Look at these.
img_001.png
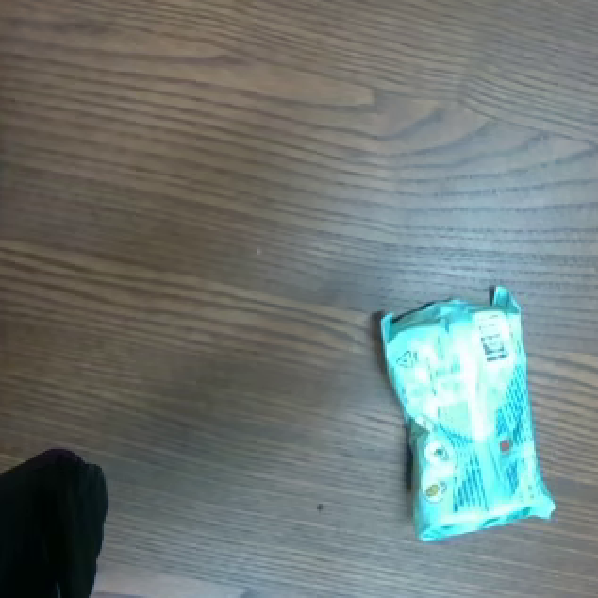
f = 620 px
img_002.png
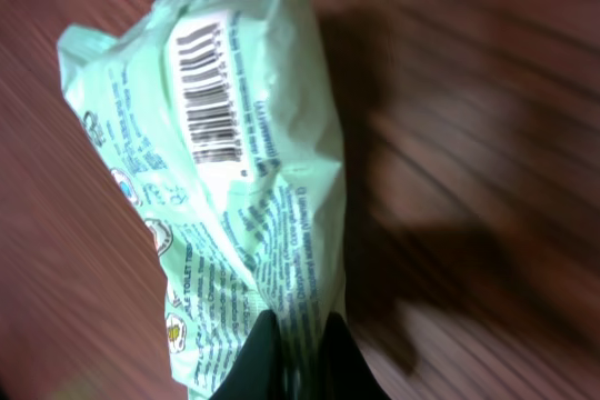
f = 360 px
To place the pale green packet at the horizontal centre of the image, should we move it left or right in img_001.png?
left
